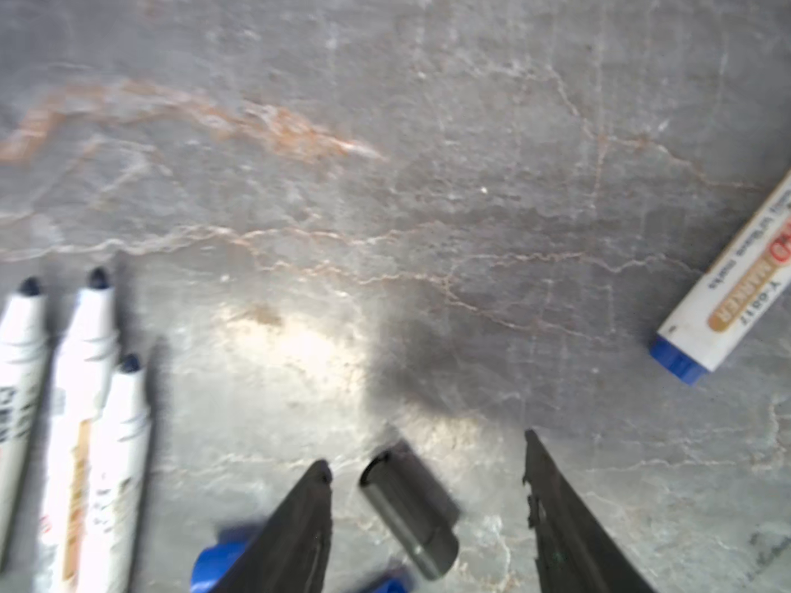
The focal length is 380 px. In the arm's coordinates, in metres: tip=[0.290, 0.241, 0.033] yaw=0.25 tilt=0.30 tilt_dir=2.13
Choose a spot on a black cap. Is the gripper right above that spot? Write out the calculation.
Black cap: pixel (419, 524)
Going straight down, the gripper lands at: (433, 429)
Offset right in the picture ≈ -0.004 m
Offset up in the picture ≈ -0.026 m
Picture right, in the arm's axes = (cos(yaw), sin(yaw)) = (cos(0.25), sin(0.25)) = (0.969, 0.247)
Picture up, in the arm's axes = (-sin(yaw), cos(yaw)) = (-0.247, 0.969)
Move = offset right × picture right + offset up × picture up = -0.004 × (0.969, 0.247) + (-0.026) × (-0.247, 0.969) = (0.003, -0.026) m
Target = tip + move = (0.290, 0.241) + (0.003, -0.026) = (0.293, 0.215) m
Distance to move = √(0.003² + (-0.026)²) = 0.026 m
Lined up (within 0.02 m)? 0.026 ≥ 0.02, so no
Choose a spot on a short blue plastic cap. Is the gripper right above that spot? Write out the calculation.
Short blue plastic cap: pixel (217, 557)
Going straight down, the gripper lands at: (433, 429)
Offset right in the picture ≈ -0.070 m
Offset up in the picture ≈ -0.041 m
Picture right, in the arm's axes = (cos(yaw), sin(yaw)) = (cos(0.25), sin(0.25)) = (0.969, 0.247)
Picture up, in the arm's axes = (-sin(yaw), cos(yaw)) = (-0.247, 0.969)
Move = offset right × picture right + offset up × picture up = -0.070 × (0.969, 0.247) + (-0.041) × (-0.247, 0.969) = (-0.058, -0.057) m
Target = tip + move = (0.290, 0.241) + (-0.058, -0.057) = (0.232, 0.184) m
Distance to move = √((-0.058)² + (-0.057)²) = 0.081 m
Lined up (within 0.02 m)? 0.081 ≥ 0.02, so no
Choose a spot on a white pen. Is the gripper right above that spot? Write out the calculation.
White pen: pixel (11, 366)
Going straight down, the gripper lands at: (433, 429)
Offset right in the picture ≈ -0.124 m
Offset up in the picture ≈ 0.020 m
Picture right, in the arm's axes = (cos(yaw), sin(yaw)) = (cos(0.25), sin(0.25)) = (0.969, 0.247)
Picture up, in the arm's axes = (-sin(yaw), cos(yaw)) = (-0.247, 0.969)
Move = offset right × picture right + offset up × picture up = -0.124 × (0.969, 0.247) + 0.020 × (-0.247, 0.969) = (-0.125, -0.011) m
Target = tip + move = (0.290, 0.241) + (-0.125, -0.011) = (0.165, 0.230) m
Distance to move = √((-0.125)² + (-0.011)²) = 0.125 m
Lined up (within 0.02 m)? 0.125 ≥ 0.02, so no
